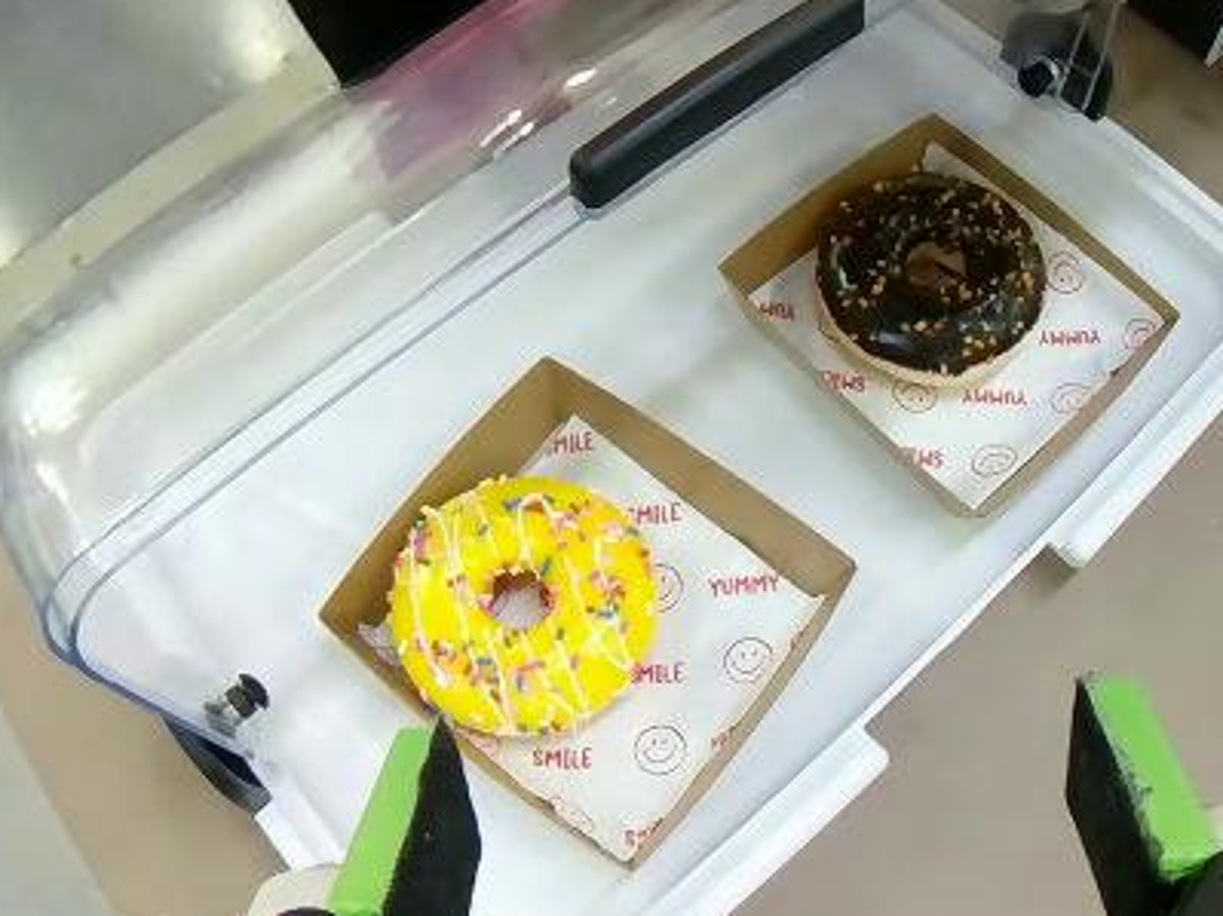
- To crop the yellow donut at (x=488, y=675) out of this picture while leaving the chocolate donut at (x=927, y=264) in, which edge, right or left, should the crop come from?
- left
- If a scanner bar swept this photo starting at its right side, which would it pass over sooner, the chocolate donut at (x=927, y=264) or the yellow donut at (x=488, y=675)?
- the chocolate donut
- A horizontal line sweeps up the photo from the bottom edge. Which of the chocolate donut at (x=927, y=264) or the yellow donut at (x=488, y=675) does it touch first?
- the yellow donut
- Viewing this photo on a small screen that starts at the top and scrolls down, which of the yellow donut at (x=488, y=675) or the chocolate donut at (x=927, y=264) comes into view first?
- the chocolate donut
